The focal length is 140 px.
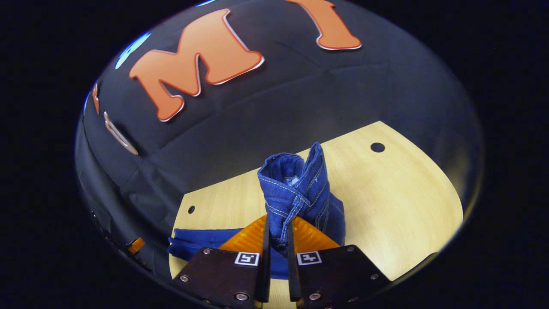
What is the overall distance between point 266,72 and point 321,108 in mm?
241

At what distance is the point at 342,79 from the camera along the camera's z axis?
1.233 ft

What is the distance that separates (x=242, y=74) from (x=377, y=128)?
0.613 m

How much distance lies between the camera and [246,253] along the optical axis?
0.067 meters

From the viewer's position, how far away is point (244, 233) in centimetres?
9.9

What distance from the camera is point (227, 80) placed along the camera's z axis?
34.6 cm

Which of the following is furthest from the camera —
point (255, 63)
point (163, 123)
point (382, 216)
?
point (163, 123)

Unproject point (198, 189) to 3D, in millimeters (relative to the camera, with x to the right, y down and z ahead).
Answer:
(-429, 200, 663)

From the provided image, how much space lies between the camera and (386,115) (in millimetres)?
476

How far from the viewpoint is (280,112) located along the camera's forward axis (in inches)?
17.85

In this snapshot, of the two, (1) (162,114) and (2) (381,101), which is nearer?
(1) (162,114)

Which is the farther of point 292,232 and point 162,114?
point 162,114

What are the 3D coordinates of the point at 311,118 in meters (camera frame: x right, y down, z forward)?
(0.137, -0.167, 0.485)

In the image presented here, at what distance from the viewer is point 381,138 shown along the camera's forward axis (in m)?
0.446

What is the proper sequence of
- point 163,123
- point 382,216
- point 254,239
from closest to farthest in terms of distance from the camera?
point 254,239
point 382,216
point 163,123

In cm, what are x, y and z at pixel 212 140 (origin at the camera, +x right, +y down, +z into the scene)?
(-24.2, -7.4, 48.9)

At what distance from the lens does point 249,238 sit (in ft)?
0.302

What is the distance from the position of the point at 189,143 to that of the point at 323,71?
58.5 centimetres

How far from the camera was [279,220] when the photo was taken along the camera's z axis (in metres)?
0.118

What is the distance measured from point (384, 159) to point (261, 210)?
0.476 m

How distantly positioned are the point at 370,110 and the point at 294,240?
64.9 centimetres

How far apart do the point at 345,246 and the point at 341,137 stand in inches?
22.91

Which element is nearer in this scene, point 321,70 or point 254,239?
point 254,239
